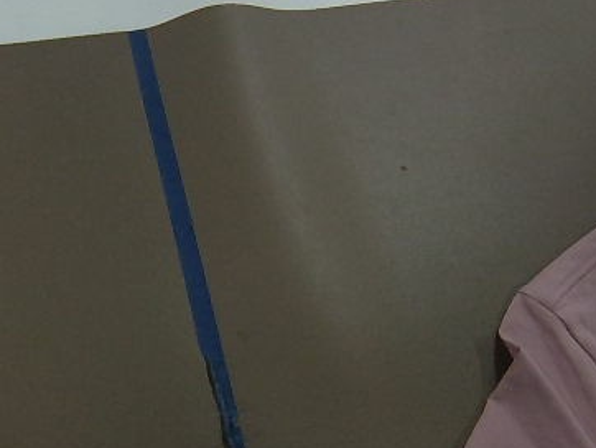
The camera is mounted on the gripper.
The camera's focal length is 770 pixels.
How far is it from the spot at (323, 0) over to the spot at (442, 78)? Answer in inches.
Around 8.0 in.
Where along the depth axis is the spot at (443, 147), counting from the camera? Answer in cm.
Around 42.2 cm.
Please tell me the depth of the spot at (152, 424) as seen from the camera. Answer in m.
Around 0.319 m.
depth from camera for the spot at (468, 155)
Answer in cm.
Around 42.2 cm.
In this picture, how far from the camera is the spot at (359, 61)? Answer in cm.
Around 44.5 cm.
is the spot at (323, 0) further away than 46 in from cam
No.
